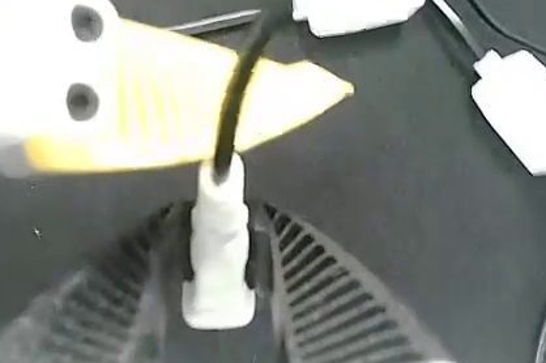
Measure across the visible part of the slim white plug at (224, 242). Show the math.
Actual size: about 1.2 cm
Opposite edges: (190, 242), (248, 242)
Apparent size = 248 - 190 = 58 px
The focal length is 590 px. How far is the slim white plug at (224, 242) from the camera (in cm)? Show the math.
Depth = focal length * actual size / apparent size = 590 * 1.2 / 58 = 12.2 cm
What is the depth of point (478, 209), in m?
0.26
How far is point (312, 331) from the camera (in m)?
0.09
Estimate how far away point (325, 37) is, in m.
0.25
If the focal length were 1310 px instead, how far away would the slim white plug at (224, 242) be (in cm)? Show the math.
Depth = focal length * actual size / apparent size = 1310 * 1.2 / 58 = 27.1 cm
